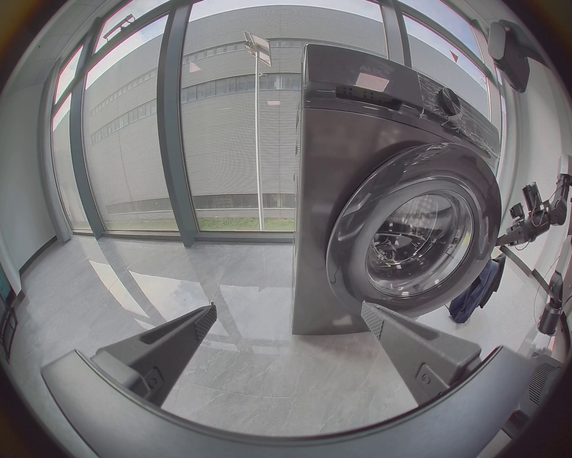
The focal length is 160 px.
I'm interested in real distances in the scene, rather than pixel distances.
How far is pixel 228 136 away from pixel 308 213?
89.3 centimetres

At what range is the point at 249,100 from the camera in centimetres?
75.6

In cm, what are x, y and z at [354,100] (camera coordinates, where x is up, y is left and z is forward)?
(20.4, -11.0, 19.0)

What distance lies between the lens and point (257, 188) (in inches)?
40.32

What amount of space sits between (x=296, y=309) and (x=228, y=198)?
89.3 cm

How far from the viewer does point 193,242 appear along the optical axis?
112.4 cm

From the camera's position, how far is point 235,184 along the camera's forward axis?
1017mm

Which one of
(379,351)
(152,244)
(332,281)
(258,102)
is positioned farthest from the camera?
(152,244)

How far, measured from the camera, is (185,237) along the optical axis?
104.8 cm

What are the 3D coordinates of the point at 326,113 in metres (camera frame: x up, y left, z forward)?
(0.180, -0.064, 0.205)

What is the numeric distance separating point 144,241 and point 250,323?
1.305 m

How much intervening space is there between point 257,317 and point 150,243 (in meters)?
1.193

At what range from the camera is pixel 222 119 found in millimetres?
810

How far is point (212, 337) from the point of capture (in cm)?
52.2

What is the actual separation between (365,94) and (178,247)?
1367mm

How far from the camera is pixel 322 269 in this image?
0.359m

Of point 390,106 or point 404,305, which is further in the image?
point 404,305

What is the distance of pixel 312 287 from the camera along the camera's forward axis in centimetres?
39.1

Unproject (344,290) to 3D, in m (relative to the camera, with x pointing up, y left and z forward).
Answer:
(-0.153, -0.145, 0.353)

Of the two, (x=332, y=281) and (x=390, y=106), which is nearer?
(x=390, y=106)

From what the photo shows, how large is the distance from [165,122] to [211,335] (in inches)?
46.28

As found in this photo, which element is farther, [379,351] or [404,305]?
[379,351]

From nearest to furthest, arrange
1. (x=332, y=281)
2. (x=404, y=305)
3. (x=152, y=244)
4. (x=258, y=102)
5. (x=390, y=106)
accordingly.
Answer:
(x=390, y=106), (x=332, y=281), (x=404, y=305), (x=258, y=102), (x=152, y=244)
